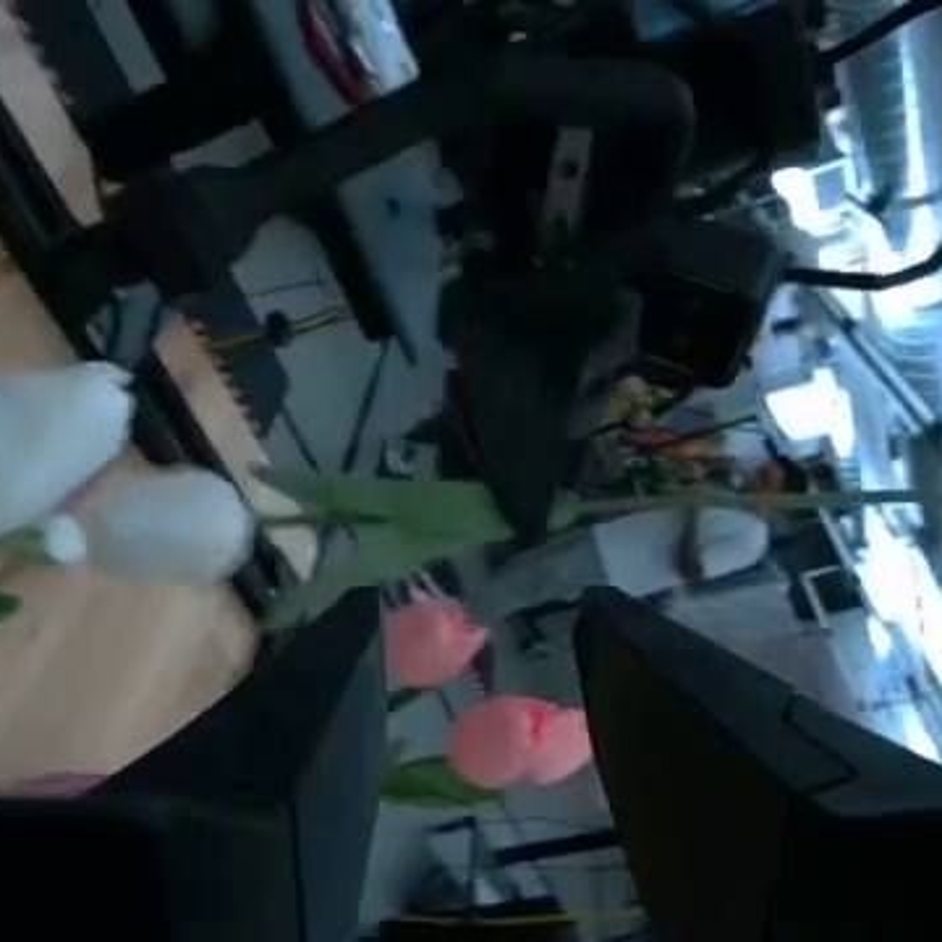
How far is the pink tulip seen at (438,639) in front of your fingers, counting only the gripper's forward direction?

20.3 cm

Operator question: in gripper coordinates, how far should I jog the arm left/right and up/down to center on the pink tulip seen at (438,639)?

right by 0.1 cm / down by 12.7 cm

